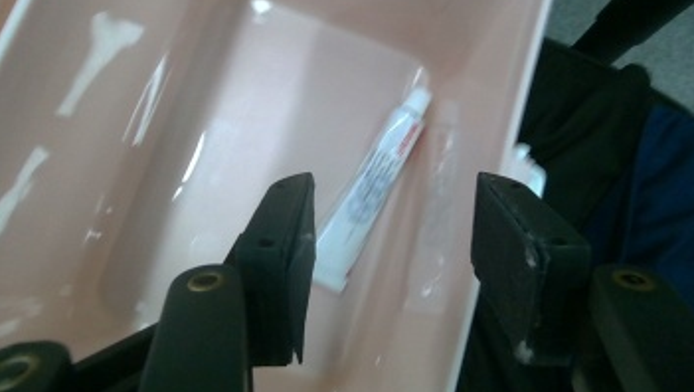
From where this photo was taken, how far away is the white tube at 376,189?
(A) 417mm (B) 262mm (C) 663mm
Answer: B
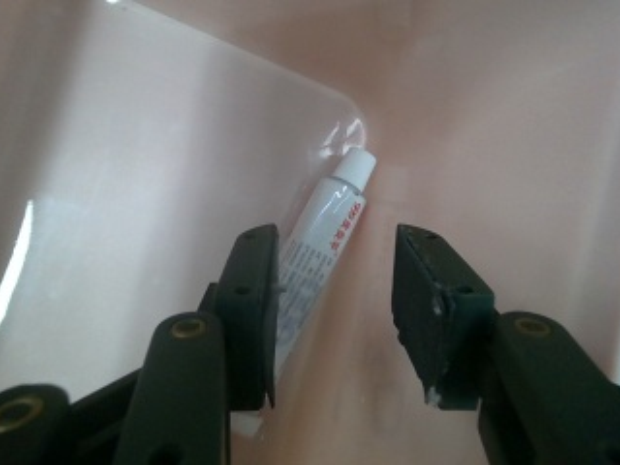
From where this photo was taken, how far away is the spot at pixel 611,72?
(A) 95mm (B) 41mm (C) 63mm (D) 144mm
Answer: A
